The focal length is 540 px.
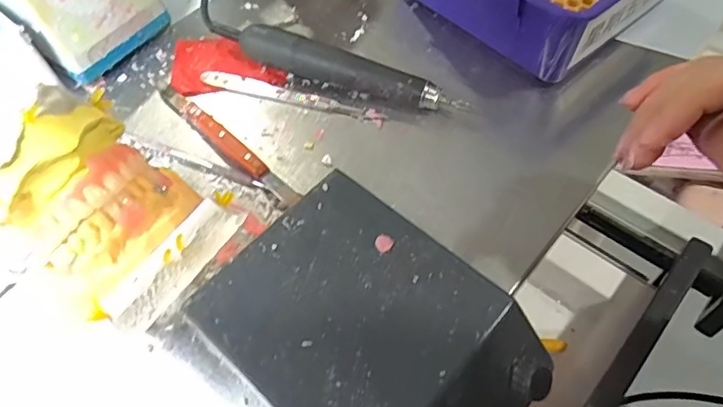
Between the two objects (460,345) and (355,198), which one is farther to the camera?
(355,198)

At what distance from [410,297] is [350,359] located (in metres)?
0.03

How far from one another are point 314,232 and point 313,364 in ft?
0.17

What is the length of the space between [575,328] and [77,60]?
42.6 cm

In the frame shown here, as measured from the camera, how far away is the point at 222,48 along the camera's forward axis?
395 mm

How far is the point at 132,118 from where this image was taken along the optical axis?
36.7 cm

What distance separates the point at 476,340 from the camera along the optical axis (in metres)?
0.18

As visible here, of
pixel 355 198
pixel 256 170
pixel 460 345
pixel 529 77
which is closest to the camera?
pixel 460 345

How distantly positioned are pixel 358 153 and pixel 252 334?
0.563ft

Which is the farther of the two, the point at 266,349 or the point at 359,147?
the point at 359,147

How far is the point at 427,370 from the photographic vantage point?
17.8cm

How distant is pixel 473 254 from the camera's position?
296 millimetres

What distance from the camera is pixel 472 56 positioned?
377 mm

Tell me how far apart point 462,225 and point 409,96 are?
92 mm

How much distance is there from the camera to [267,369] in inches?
7.17

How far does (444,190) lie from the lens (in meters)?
0.32

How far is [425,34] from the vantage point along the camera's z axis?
394 millimetres

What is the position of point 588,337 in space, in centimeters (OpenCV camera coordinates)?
(17.5, 10.3, 41.2)

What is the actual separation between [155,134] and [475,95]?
0.21m

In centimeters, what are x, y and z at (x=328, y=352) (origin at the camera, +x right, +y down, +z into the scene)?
(-1.1, 5.1, 18.4)

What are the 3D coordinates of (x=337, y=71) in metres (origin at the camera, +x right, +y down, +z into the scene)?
(-0.016, -0.088, 0.356)

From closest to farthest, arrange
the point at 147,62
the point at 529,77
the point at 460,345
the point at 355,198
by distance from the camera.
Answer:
the point at 460,345, the point at 355,198, the point at 529,77, the point at 147,62

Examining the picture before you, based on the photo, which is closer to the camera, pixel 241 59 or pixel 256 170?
pixel 256 170
